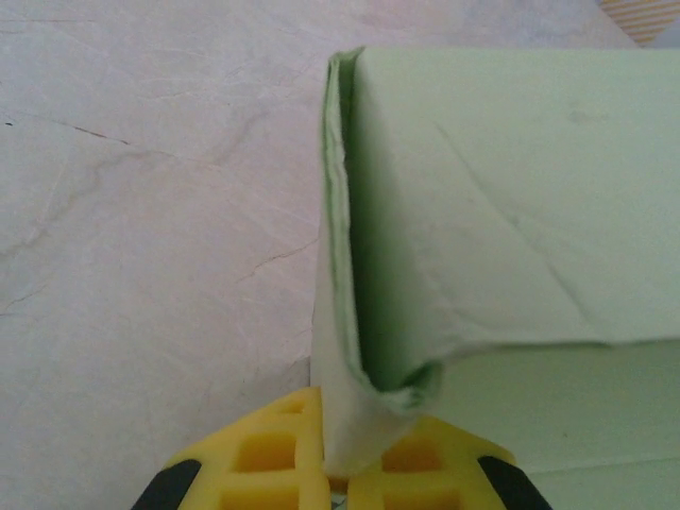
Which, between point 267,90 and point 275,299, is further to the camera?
point 267,90

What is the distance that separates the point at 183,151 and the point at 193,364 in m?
0.080

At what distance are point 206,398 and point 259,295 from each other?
3.6 cm

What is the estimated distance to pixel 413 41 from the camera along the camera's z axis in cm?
26.7

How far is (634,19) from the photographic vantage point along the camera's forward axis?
53.7 centimetres

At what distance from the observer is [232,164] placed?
15.9 centimetres

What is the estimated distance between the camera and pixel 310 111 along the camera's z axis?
0.632 feet

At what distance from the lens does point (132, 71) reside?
0.535ft

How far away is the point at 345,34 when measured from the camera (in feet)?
0.787

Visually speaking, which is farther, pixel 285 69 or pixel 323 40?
pixel 323 40

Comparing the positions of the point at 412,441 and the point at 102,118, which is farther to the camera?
the point at 102,118

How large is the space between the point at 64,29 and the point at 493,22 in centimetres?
31.6

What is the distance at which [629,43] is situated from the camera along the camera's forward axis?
474 millimetres

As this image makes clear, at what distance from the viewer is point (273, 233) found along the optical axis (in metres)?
0.150

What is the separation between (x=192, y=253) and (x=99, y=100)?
0.071m

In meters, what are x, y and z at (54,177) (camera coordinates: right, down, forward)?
(-0.087, -0.024, 0.129)

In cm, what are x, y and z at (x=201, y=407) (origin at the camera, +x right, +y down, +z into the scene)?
(-3.6, 4.1, 11.2)
